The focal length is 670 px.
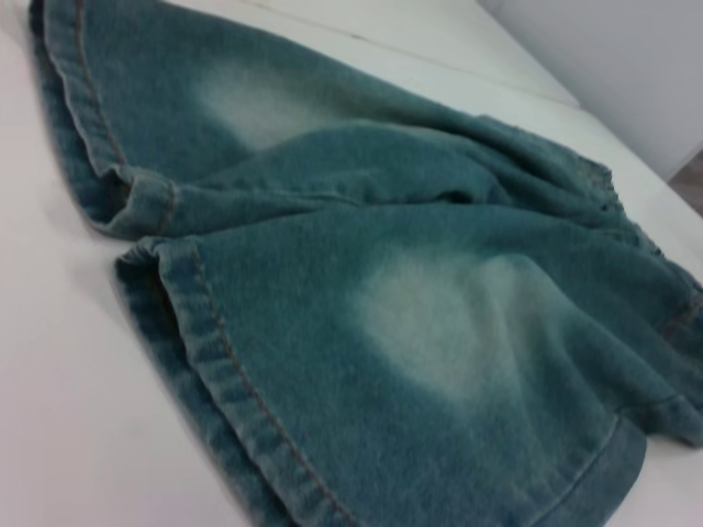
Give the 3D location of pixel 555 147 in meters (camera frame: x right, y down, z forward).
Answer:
(0.179, -0.102, 0.571)

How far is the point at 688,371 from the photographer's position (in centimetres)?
44.6

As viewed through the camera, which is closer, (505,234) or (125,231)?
(125,231)

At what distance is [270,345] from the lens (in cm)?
25.9

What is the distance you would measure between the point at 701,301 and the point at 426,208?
270 millimetres

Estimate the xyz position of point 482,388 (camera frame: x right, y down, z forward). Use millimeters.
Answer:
(65, 57, 316)

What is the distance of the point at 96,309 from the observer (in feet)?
0.773

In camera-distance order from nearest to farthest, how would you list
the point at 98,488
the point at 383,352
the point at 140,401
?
1. the point at 98,488
2. the point at 140,401
3. the point at 383,352

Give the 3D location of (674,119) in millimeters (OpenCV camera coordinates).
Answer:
(442, -199, 904)

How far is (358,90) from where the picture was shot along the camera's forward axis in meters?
0.433

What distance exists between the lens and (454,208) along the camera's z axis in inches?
15.03

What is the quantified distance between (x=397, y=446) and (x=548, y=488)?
0.078 meters

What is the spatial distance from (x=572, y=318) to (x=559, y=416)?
7.2 cm

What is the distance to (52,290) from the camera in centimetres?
23.1

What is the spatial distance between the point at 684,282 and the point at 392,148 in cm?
26.7

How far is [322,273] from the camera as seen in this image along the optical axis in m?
0.298

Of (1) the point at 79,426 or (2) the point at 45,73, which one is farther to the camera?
(2) the point at 45,73

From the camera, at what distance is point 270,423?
0.774 feet

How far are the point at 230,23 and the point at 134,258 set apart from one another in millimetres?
197

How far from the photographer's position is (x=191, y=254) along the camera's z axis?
9.97 inches

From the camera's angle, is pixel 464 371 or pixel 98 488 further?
pixel 464 371

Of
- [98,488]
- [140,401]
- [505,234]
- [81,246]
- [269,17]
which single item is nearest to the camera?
[98,488]

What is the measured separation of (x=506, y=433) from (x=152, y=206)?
18.2cm
